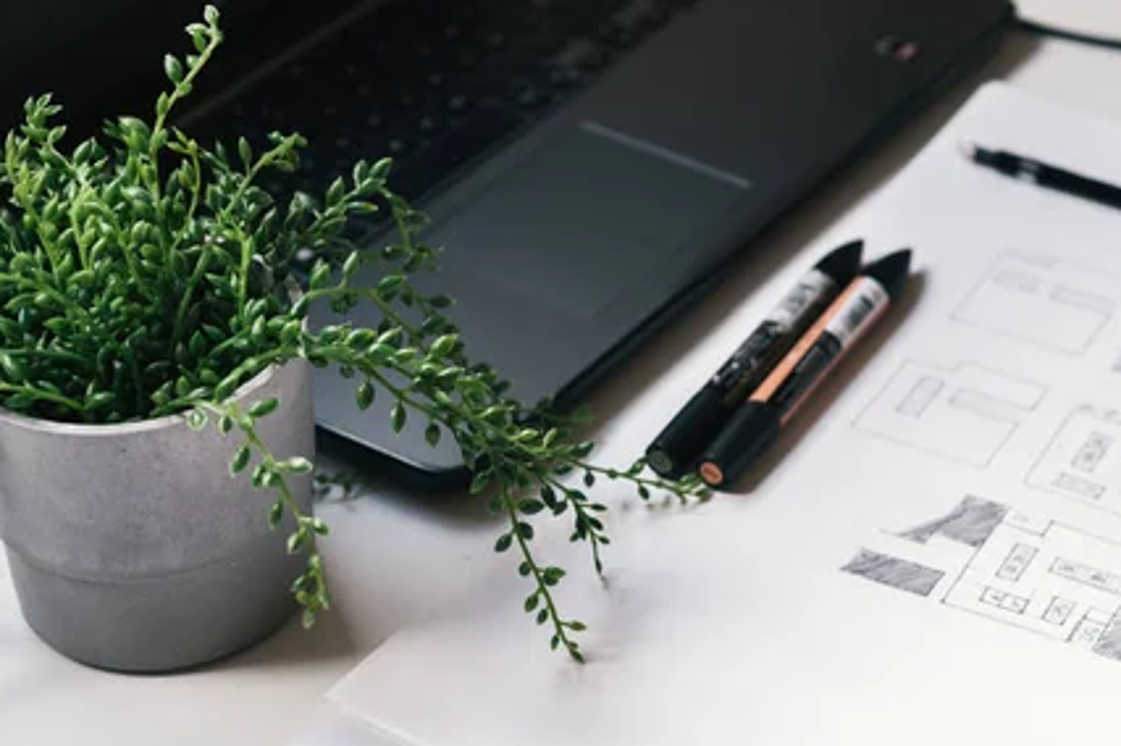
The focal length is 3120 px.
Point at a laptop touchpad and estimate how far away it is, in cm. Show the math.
Location: (584, 219)
Edge pixels: (439, 258), (746, 179)
Size in pixels = sqrt((746 - 439)^2 + (258 - 179)^2) = 317 px
True size: about 11.4 cm
Depth = focal length * true size / size in pixels = 3120 * 11.4 / 317 = 112.2 cm
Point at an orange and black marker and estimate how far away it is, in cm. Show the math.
Location: (804, 369)
Edge pixels: (707, 484), (907, 250)
Size in pixels = sqrt((907 - 707)^2 + (484 - 250)^2) = 308 px
True size: about 10.4 cm
Depth = focal length * true size / size in pixels = 3120 * 10.4 / 308 = 105.4 cm
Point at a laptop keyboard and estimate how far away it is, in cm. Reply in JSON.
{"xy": [481, 40], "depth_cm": 120.4}
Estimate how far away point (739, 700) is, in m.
0.960
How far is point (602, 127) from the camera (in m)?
1.165
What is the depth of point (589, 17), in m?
1.226
